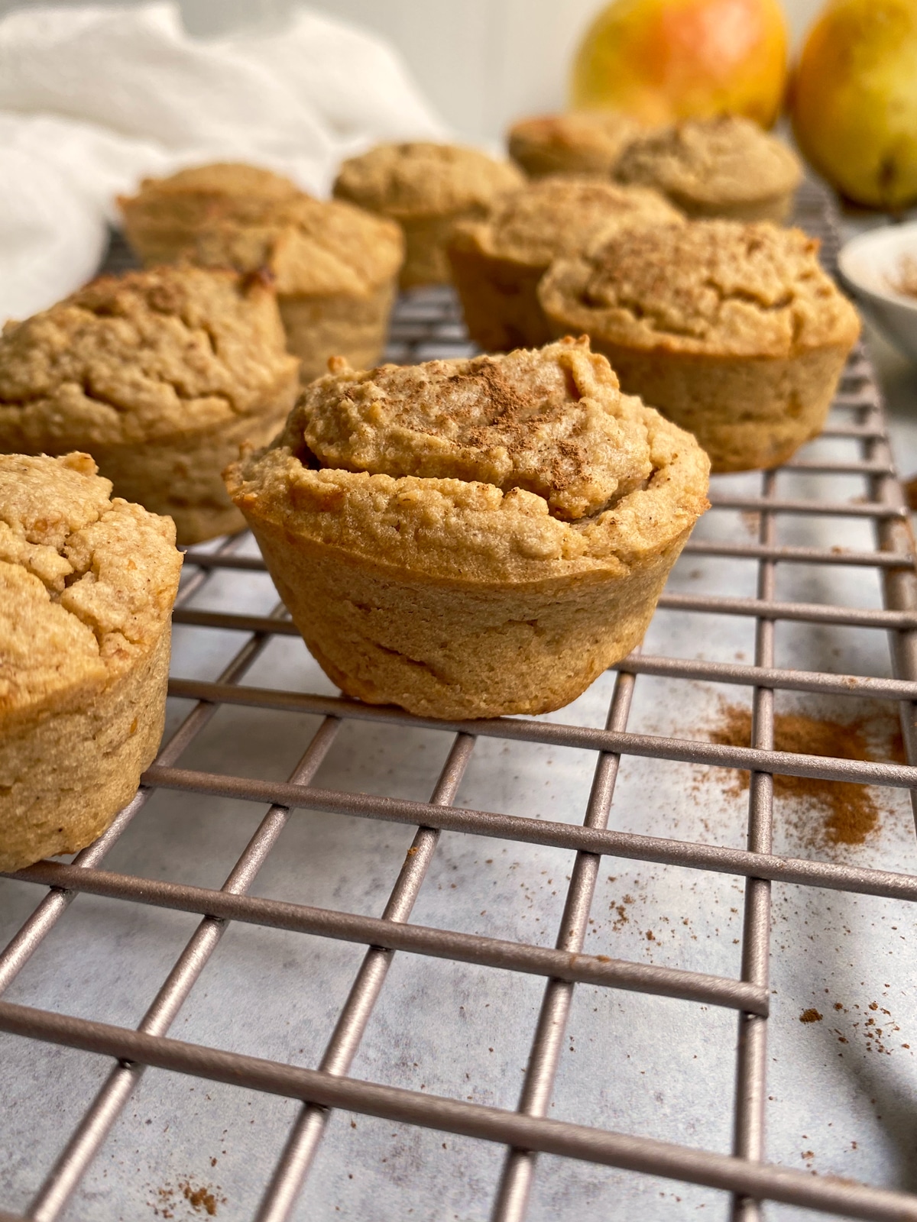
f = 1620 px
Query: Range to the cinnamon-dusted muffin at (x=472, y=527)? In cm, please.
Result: 23.4 cm
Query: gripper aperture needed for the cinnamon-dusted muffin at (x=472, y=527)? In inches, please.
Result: 2.6 in
